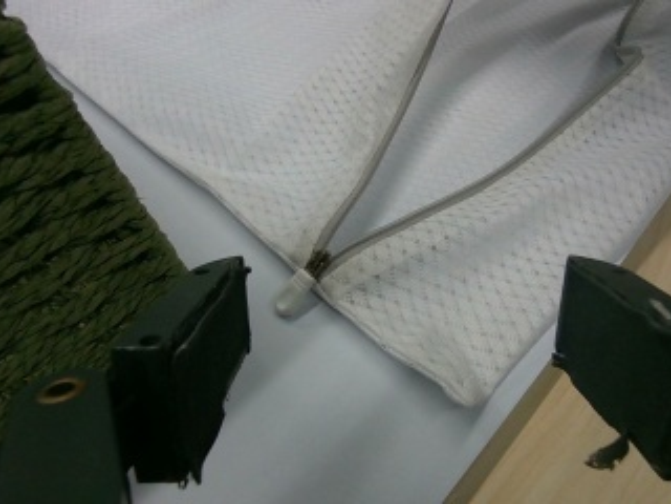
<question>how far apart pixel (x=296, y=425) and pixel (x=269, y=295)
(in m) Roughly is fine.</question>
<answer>~0.06m</answer>
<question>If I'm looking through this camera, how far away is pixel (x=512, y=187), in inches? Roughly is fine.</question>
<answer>~8in</answer>
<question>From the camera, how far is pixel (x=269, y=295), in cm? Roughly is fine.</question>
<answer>~20cm</answer>
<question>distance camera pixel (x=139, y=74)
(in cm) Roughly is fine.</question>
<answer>~29cm</answer>
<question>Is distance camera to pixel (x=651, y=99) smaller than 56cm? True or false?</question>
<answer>true</answer>
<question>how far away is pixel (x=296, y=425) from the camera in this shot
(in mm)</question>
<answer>~166mm</answer>
